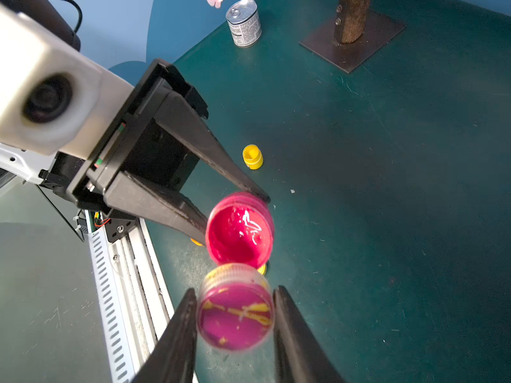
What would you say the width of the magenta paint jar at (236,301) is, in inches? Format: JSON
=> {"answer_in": 1.1}
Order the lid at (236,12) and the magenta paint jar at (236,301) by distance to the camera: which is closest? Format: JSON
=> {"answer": "magenta paint jar"}
